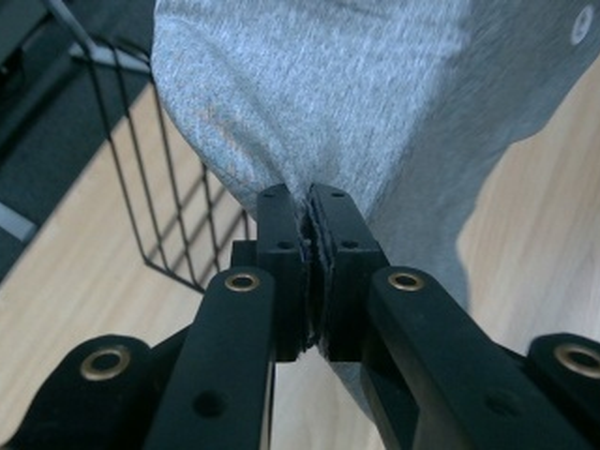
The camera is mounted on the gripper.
closer to camera: pixel (173, 299) or pixel (381, 330)? Tell me briefly.
=> Closer: pixel (381, 330)
closer to camera: pixel (269, 57) or pixel (557, 203)? Tell me briefly.
=> Closer: pixel (269, 57)
closer to camera: pixel (284, 329) or pixel (34, 162)? Tell me briefly.
=> Closer: pixel (284, 329)
How far is pixel (308, 422) from where the picture was taken? Round it. Tell me briefly.
=> Depth: 11 inches.
How far is pixel (173, 299) to pixel (34, 162)? Round it. Tell me briefly.
=> Around 59 inches, point to point.
